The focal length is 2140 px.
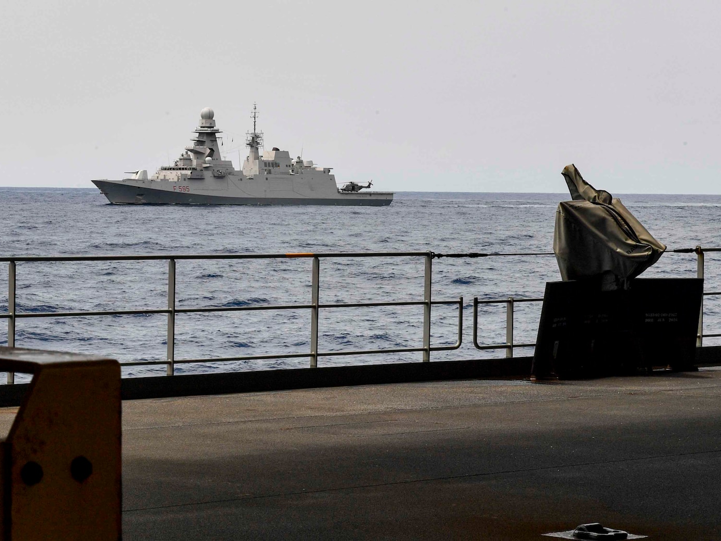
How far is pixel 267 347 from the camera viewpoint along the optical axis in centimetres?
5281

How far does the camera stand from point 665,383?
18624 millimetres

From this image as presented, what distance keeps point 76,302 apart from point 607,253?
179 ft

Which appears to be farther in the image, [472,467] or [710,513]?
[472,467]

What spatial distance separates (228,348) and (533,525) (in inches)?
1674

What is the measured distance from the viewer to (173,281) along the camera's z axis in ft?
55.1

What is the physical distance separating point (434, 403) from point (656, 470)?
483 centimetres

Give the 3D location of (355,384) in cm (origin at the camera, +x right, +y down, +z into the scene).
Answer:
(-4, 98, 1843)

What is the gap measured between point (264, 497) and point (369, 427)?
399 centimetres

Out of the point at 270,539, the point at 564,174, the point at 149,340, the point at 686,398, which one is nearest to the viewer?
the point at 270,539

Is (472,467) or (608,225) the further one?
(608,225)

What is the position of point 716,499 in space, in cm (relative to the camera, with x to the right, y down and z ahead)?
(173, 111, 1038)

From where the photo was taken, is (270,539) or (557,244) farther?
(557,244)

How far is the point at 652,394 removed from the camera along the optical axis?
17.3m

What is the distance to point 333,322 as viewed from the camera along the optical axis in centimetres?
6099

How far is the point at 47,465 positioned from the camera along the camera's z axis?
445cm

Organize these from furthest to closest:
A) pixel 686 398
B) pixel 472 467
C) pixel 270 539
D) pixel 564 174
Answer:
pixel 564 174 > pixel 686 398 > pixel 472 467 > pixel 270 539

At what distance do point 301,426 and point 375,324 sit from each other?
45.6 m

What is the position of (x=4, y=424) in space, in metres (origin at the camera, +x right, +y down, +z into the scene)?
(-2.35, 1.01, 14.12)

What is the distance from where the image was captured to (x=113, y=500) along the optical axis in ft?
15.2

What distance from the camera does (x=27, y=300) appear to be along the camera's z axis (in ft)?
233

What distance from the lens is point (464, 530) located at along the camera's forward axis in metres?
9.24

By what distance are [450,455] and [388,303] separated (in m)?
6.74
